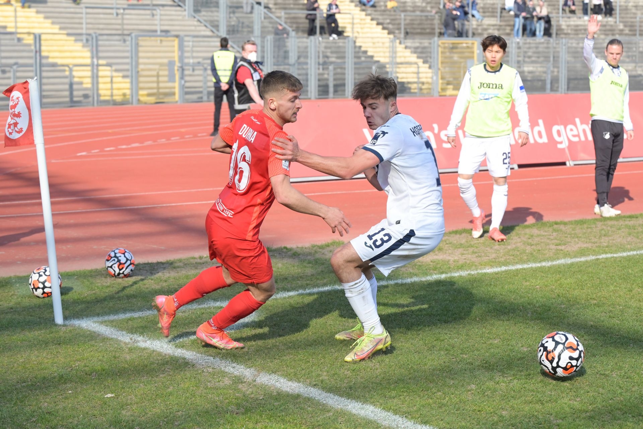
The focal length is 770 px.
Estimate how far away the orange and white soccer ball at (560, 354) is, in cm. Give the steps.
Opposite edges: (537, 354), (584, 354)
True span ≈ 29.3 cm
Span in pixels = 584 - 537 = 47 px
Depth = focal length · true span / span in pixels = 770 · 29.3 / 47 = 480.0 cm
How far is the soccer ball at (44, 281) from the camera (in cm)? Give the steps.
Opposite edges: (28, 282), (62, 282)
True span ≈ 29.8 cm
Span in pixels = 62 - 28 = 34 px
Depth = focal length · true span / span in pixels = 770 · 29.8 / 34 = 674.9 cm
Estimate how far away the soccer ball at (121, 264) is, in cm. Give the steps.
Opposite edges: (104, 262), (135, 262)
True span ≈ 29.3 cm
Span in pixels = 135 - 104 = 31 px
Depth = focal length · true span / span in pixels = 770 · 29.3 / 31 = 727.8 cm
